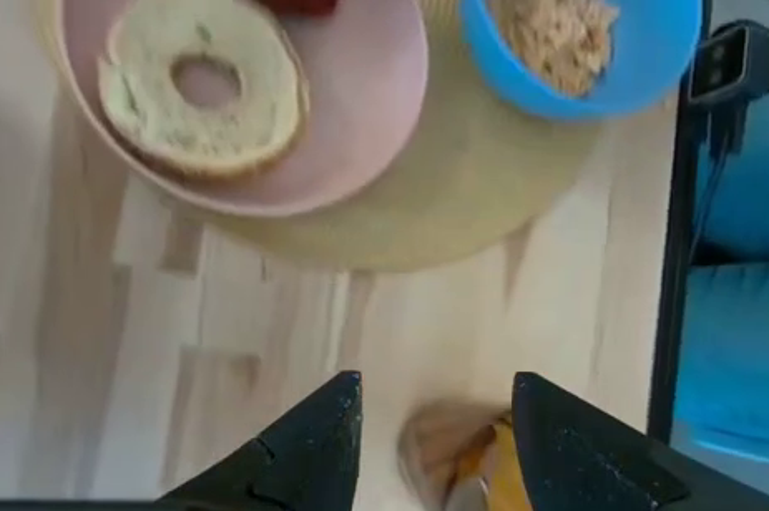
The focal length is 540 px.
lateral move to align with the bowl at (361, 47) = Left 3.3 centimetres.
measured depth of the bowl at (361, 47) = 33.5 centimetres.
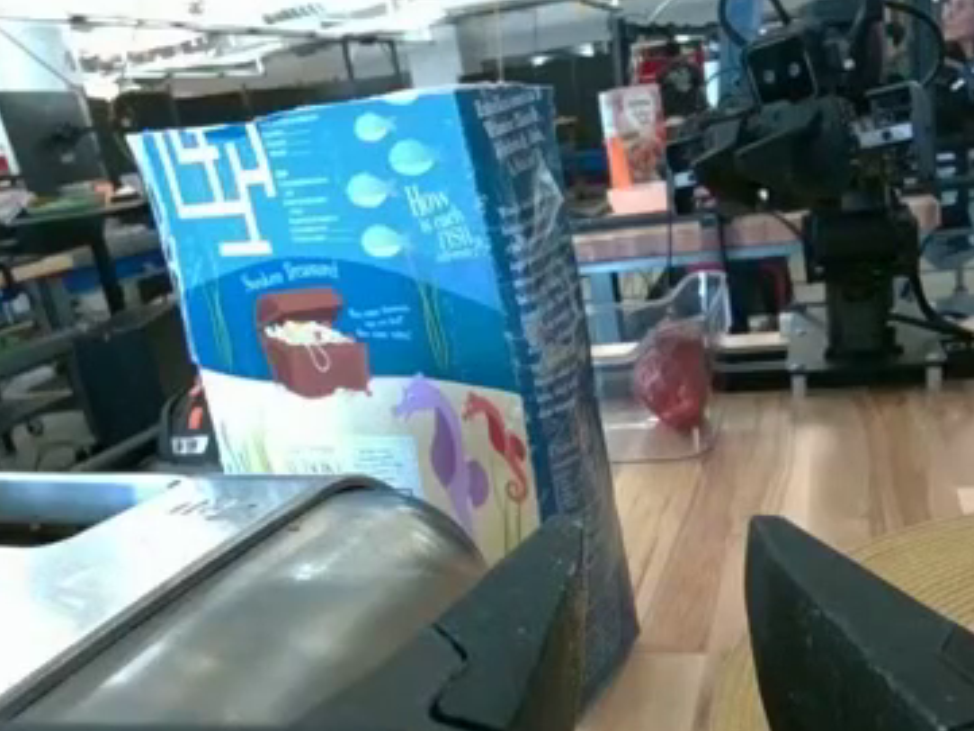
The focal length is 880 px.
lateral move to align with the box at (360, 217) = Left 10.4 centimetres.
measured depth of the box at (360, 217) = 34.0 centimetres.
